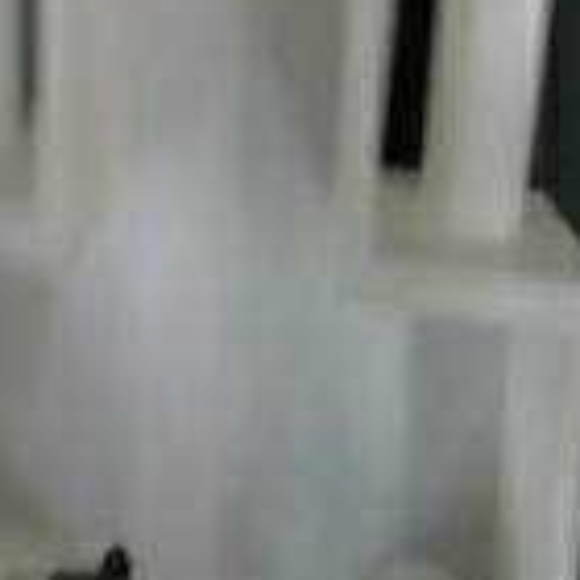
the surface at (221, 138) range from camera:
0.106 meters
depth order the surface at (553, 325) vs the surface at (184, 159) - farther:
the surface at (184, 159)
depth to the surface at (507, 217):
0.087 meters
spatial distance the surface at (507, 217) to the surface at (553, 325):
0.012 meters
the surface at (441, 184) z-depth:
0.090 meters
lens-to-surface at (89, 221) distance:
0.090 meters
